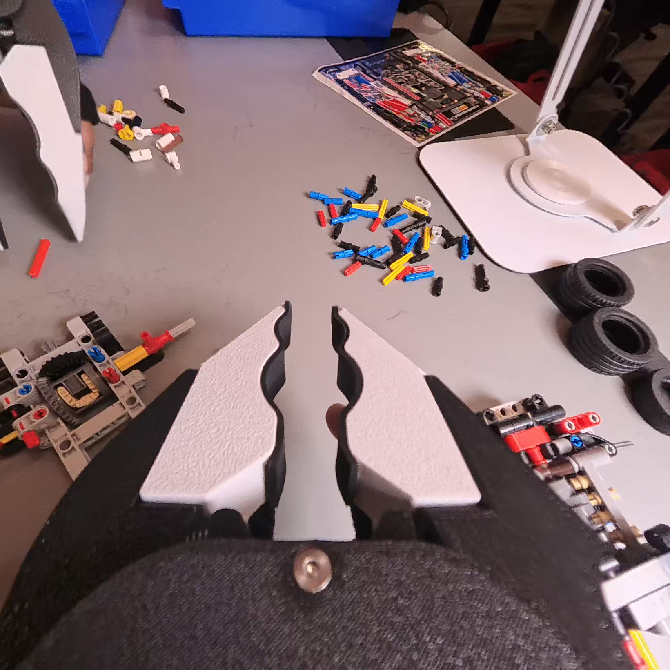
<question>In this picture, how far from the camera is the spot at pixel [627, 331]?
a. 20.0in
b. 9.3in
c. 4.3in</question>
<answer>b</answer>
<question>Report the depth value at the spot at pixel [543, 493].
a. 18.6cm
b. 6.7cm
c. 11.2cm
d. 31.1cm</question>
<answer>b</answer>
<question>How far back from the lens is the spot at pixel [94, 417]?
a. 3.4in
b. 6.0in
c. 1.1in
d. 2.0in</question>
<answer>b</answer>
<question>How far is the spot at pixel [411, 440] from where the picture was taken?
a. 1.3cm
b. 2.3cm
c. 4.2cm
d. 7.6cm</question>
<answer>d</answer>
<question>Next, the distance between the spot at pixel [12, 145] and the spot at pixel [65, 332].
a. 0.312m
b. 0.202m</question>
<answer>b</answer>
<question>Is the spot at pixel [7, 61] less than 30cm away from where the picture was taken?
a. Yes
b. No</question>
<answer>a</answer>
